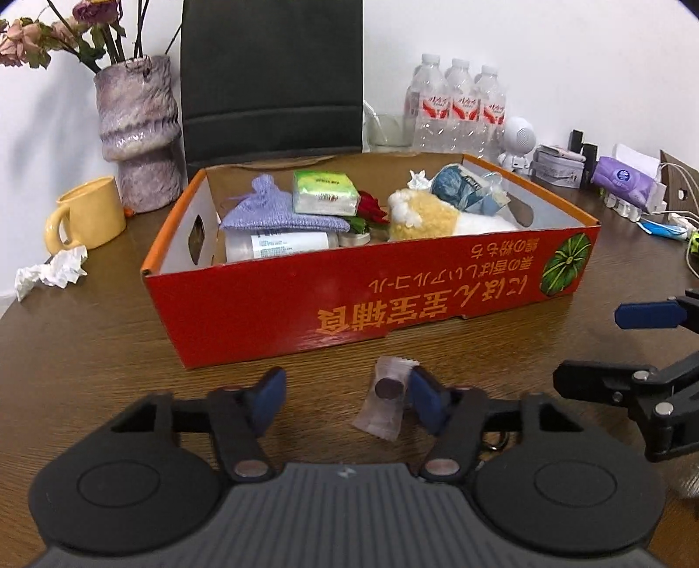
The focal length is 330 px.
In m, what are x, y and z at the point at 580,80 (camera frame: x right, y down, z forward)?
(0.559, -0.510, 0.507)

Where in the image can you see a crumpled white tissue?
(55, 273)

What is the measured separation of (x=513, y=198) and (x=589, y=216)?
105mm

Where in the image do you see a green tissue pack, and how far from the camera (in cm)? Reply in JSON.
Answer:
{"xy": [326, 192], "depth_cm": 24.0}

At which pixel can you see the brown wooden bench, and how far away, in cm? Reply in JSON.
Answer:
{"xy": [88, 350], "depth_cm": 19.0}

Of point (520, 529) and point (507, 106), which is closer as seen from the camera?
point (520, 529)

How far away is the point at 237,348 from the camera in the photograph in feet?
0.590

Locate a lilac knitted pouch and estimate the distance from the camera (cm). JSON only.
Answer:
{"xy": [280, 210], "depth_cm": 24.5}

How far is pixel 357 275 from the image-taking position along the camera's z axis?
0.169 m

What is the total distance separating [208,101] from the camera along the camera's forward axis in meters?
0.354

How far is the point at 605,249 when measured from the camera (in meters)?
0.334

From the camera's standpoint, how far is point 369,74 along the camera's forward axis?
1.560ft

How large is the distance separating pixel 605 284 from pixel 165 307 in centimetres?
38.2

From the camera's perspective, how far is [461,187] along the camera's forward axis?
27.2 centimetres

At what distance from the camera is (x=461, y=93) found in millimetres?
475

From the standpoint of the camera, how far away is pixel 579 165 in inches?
21.99

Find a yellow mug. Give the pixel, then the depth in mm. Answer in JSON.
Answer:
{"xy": [90, 214], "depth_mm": 309}

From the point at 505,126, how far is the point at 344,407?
60.6cm

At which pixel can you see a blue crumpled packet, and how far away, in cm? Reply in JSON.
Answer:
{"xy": [463, 188], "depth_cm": 27.2}

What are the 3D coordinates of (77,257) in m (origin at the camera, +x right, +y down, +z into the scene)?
(-0.310, -0.041, 0.278)

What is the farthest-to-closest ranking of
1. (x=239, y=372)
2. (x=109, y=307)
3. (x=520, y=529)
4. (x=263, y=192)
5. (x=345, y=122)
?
(x=345, y=122), (x=263, y=192), (x=109, y=307), (x=239, y=372), (x=520, y=529)

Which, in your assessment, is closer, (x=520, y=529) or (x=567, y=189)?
(x=520, y=529)

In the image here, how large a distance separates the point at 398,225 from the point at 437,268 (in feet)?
0.241
